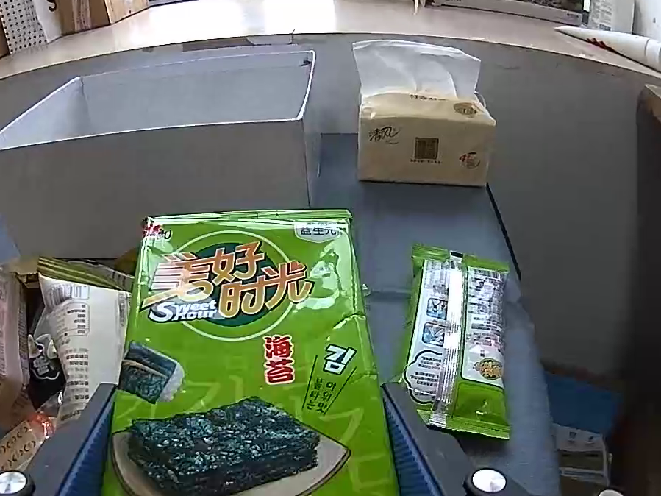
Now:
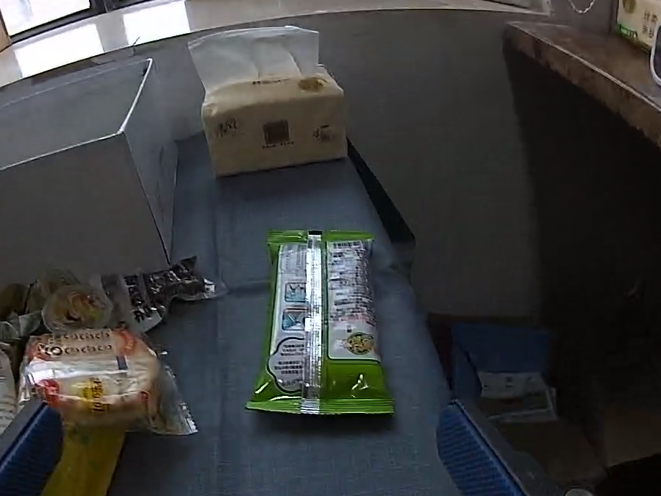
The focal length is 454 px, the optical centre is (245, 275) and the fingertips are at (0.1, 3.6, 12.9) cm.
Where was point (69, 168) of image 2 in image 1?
[221, 142]
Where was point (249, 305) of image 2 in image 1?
[386, 311]
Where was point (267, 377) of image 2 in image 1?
[402, 384]
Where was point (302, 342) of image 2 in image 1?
[439, 357]
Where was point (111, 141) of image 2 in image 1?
[276, 125]
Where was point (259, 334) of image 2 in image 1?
[395, 342]
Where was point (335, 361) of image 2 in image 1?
[467, 381]
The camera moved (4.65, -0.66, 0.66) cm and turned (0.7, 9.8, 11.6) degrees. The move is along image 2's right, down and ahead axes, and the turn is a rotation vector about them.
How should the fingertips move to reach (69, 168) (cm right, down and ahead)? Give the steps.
Same point in image 1: (221, 142)
Lens distortion: too large to triangulate
Depth by eye ≈ 28.8 cm
Right of the camera ≈ -12.0 cm
Down from the camera ≈ -7.3 cm
From the fingertips = (right, down, depth) − fingertips = (-12.0, -7.3, 28.8) − (0.1, 3.6, 12.9) = (-12.1, -10.9, 15.9) cm
Would the fingertips close on that exact spot? no
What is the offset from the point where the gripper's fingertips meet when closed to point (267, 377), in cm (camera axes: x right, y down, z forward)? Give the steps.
Same point in image 1: (402, 384)
Lens distortion: too large to triangulate
Depth by eye ≈ 25.3 cm
Right of the camera = (x − centre x) × depth / focal length = (267 − 245) × 25.3 / 454 = 1.2 cm
Down from the camera = (y − centre y) × depth / focal length = (377 − 275) × 25.3 / 454 = 5.7 cm
From the fingertips = (right, down, depth) − fingertips = (1.2, 5.7, 25.3) − (0.1, 3.6, 12.9) = (1.1, 2.1, 12.4) cm
Would the fingertips close on that exact spot? no
